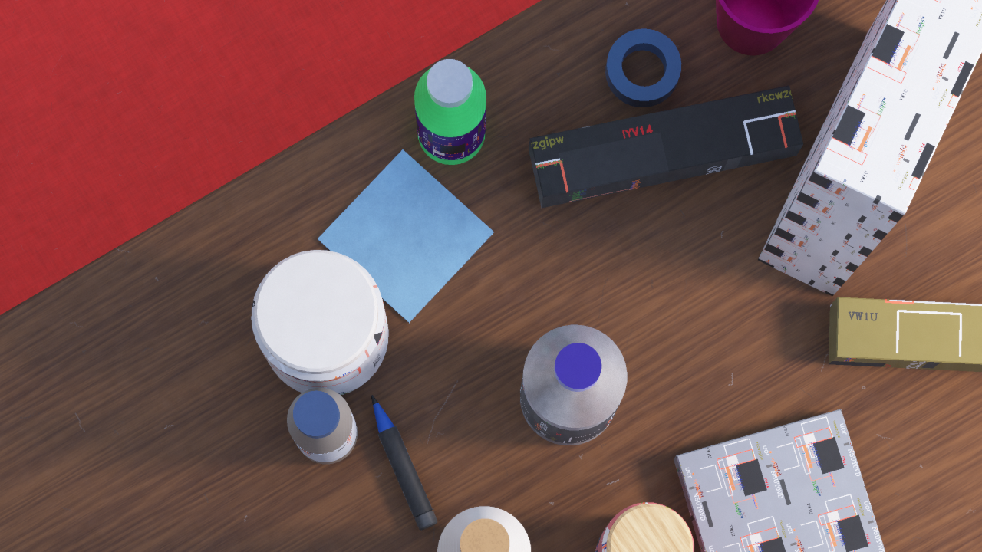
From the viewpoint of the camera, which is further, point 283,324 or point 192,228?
point 192,228

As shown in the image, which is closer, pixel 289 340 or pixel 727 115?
pixel 289 340

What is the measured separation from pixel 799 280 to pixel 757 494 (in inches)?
6.28

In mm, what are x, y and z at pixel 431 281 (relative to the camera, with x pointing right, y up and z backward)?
(-42, -4, -1702)

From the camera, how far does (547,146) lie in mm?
1684

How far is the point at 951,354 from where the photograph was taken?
5.449 ft

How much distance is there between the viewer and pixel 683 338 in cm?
169.9

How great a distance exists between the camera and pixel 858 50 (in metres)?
1.737

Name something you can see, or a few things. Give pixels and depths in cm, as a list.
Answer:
- bottle (322,425): 156.9 cm
- jar (321,322): 158.6 cm

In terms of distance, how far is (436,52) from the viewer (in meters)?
2.609

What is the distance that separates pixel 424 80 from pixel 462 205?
0.129 metres

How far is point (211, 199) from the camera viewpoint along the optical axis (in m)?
1.714

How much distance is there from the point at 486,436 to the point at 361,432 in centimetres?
8.7

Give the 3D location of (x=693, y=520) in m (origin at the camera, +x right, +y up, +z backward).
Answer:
(0.140, -0.169, -1.667)

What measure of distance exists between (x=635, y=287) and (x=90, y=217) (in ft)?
3.348

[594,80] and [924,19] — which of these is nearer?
[924,19]

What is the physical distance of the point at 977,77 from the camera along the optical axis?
1.734 meters

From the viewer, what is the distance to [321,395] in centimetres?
157.2
